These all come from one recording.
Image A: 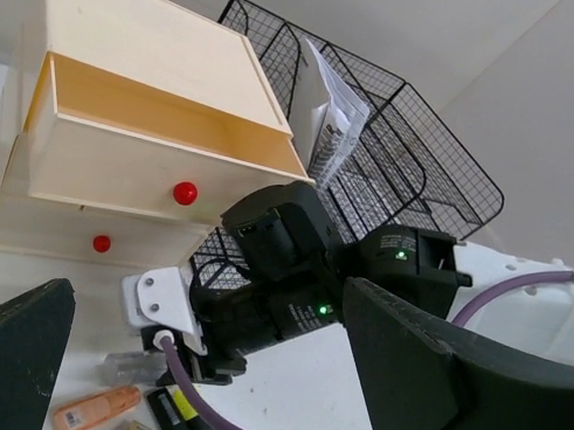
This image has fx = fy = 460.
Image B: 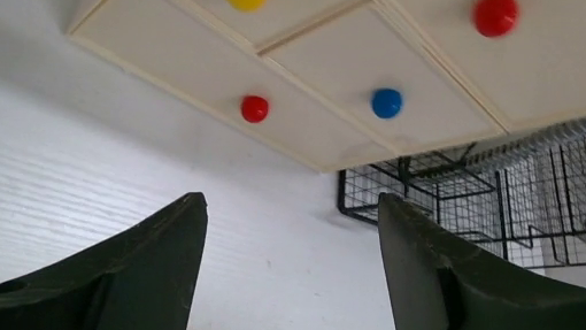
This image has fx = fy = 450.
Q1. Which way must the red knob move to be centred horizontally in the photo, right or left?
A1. Left

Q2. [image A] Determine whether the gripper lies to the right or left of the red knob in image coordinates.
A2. Right

